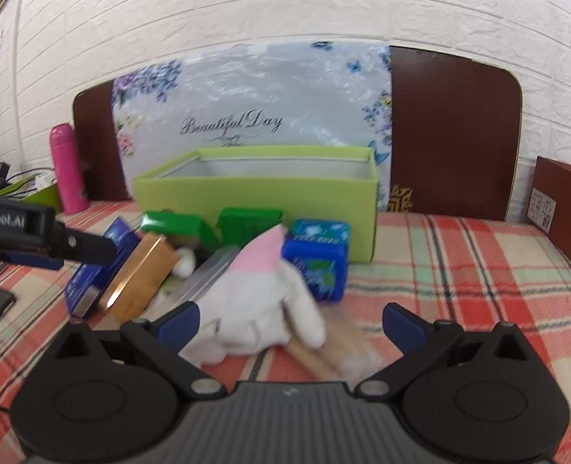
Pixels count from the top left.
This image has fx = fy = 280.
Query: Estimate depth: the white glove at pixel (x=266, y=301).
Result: I'd estimate 205 mm.
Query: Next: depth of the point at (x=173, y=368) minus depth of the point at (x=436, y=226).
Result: Close to -275 mm.
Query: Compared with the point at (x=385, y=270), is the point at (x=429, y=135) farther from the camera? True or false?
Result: True.
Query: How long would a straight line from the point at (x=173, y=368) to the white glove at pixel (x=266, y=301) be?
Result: Somewhere around 144 mm.
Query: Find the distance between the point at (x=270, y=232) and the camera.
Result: Its depth is about 250 mm.
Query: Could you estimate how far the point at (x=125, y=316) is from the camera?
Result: Somewhere near 208 mm.
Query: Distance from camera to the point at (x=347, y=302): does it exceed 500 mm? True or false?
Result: False.
